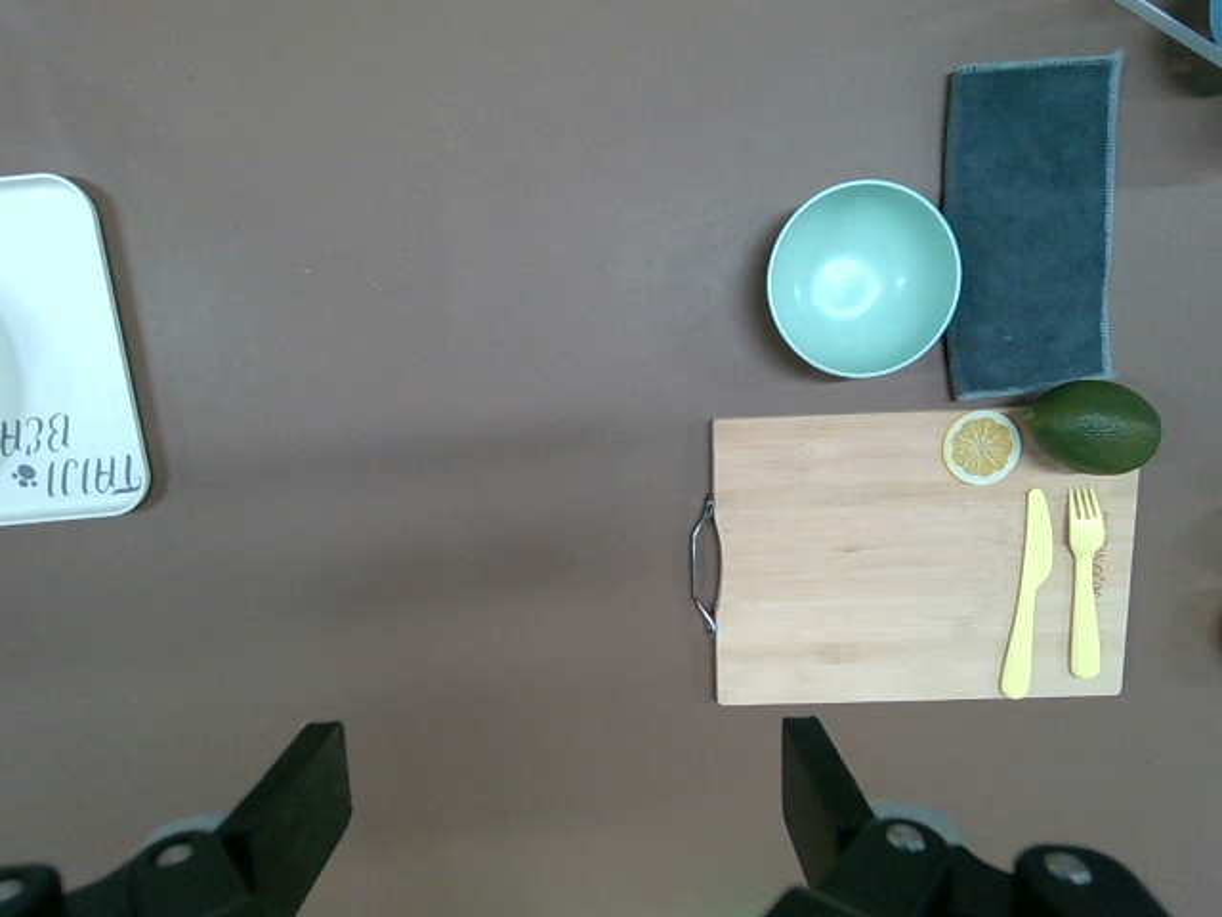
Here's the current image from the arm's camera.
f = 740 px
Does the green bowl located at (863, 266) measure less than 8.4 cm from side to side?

no

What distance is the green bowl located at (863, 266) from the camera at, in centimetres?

54.4 cm, roughly.

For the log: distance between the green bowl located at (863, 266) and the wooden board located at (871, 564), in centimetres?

23.0 cm

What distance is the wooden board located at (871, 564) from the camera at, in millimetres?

About 585 mm from the camera.

